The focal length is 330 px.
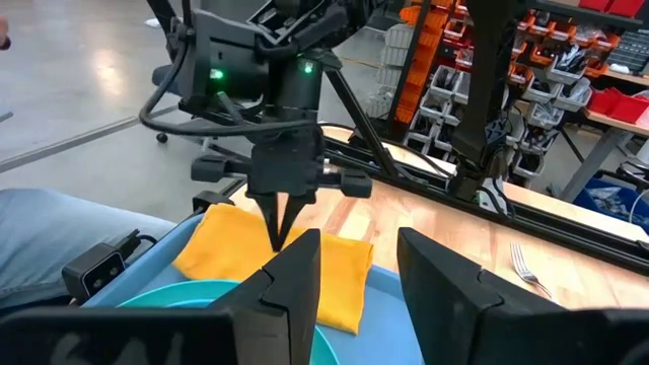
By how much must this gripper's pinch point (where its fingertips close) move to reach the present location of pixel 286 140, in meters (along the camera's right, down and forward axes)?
(-0.047, -0.059, 0.192)

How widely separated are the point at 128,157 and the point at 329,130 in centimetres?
178.6

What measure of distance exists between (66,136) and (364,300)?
8.113 ft

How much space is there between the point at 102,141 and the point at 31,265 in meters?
1.886

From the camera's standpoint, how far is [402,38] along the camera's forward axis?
2.439 m

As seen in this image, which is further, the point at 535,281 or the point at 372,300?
the point at 535,281

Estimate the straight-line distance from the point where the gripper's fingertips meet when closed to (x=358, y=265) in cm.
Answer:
33.2

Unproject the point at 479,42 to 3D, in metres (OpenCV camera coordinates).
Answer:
(0.210, -0.195, 0.444)

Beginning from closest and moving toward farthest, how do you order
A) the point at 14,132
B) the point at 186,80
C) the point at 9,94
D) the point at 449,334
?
the point at 449,334
the point at 186,80
the point at 14,132
the point at 9,94

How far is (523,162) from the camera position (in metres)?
2.131

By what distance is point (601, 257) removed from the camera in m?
0.555

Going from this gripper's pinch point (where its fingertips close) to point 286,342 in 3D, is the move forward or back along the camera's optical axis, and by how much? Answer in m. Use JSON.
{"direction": "back", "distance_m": 0.052}

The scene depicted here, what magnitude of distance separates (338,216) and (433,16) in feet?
7.106

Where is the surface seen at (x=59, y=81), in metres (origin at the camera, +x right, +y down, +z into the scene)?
(-2.239, -0.866, 2.720)

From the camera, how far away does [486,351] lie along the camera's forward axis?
5.7 cm

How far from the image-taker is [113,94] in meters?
2.681

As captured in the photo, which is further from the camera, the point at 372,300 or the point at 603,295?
the point at 603,295

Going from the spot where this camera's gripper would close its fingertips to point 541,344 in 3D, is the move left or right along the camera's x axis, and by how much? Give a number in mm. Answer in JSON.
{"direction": "right", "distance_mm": 19}

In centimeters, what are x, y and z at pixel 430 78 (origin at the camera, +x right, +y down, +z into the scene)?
(74.1, -75.1, 231.1)

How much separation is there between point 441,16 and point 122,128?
231.9 centimetres

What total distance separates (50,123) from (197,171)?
102.64 inches

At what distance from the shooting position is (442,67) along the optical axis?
2110 millimetres

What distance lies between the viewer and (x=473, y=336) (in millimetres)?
61

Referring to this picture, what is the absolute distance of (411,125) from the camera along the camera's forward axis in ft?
7.598

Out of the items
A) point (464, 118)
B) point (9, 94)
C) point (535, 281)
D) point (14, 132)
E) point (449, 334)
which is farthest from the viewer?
point (9, 94)

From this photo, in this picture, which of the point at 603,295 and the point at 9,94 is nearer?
the point at 603,295

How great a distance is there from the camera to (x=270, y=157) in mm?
305
